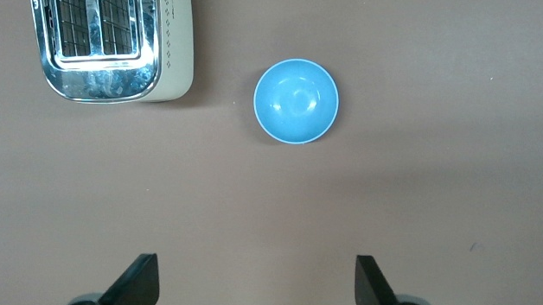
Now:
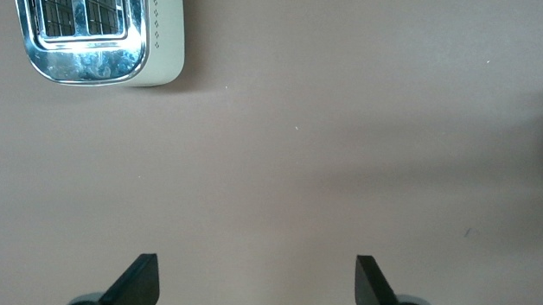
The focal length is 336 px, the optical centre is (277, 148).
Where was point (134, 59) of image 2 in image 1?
[147, 78]
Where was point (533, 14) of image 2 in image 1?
[536, 32]
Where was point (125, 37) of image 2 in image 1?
[139, 57]
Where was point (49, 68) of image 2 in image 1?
[64, 87]
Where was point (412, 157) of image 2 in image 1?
[416, 172]
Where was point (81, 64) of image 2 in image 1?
[96, 83]
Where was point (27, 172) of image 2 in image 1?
[37, 184]
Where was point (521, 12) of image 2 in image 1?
[524, 30]
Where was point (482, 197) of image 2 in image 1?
[487, 211]
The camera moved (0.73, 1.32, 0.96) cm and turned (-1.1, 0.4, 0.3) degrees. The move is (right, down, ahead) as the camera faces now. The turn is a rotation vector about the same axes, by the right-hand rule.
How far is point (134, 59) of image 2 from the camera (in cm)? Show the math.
In image 1: (147, 78)
Lens distortion: small
Corrected for the turn = (147, 78) rotated by (1.1, -0.4, -0.3) degrees = (143, 72)
Parallax in y = 72 - 59 = 13 px
Pixels from centre = 72 - 148 = -76 px
Depth = (focal length · move down - pixels from centre · move ahead) / parallax = (336 · 1.32 - (-76) · 0.96) / 13 = (443.52 - (-72.96)) / 13 = 516.48 / 13 = 39.7 cm
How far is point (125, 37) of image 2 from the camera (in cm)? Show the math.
In image 1: (139, 57)
Lens distortion: small
Corrected for the turn = (139, 57) rotated by (1.1, -0.4, -0.3) degrees = (135, 51)
Parallax in y = 51 - 37 = 14 px
Pixels from centre = 51 - 148 = -97 px
Depth = (focal length · move down - pixels from centre · move ahead) / parallax = (336 · 1.32 - (-97) · 0.96) / 14 = (443.52 - (-93.12)) / 14 = 536.64 / 14 = 38.3 cm
